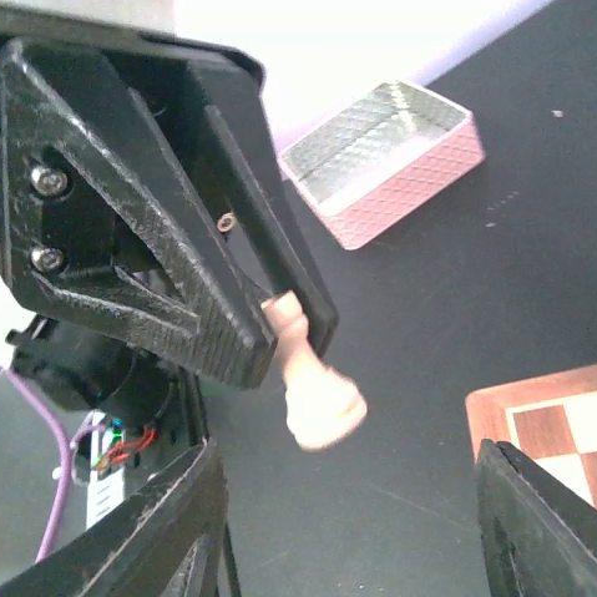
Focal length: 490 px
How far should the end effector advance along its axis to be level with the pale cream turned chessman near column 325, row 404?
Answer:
0.8 cm or so.
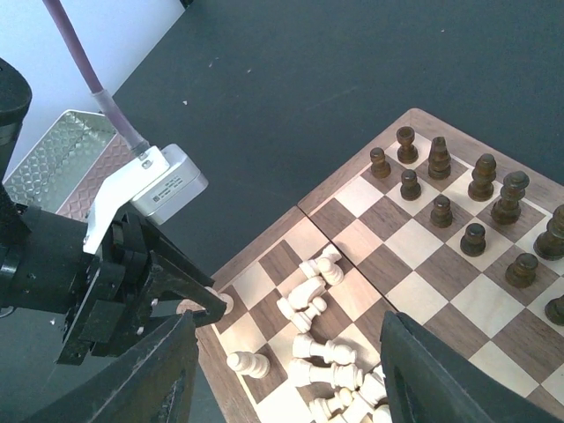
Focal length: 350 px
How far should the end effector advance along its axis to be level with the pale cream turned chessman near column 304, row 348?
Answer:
9.9 cm or so.
